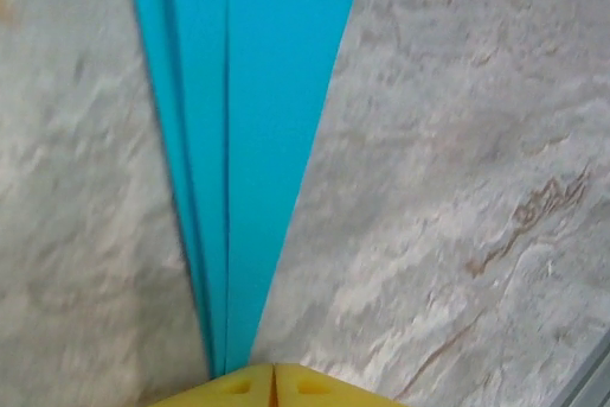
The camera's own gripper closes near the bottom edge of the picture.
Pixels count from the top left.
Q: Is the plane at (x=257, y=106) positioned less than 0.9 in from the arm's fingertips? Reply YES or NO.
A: NO
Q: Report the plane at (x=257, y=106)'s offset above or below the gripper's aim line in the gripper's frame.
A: up 2.1 in
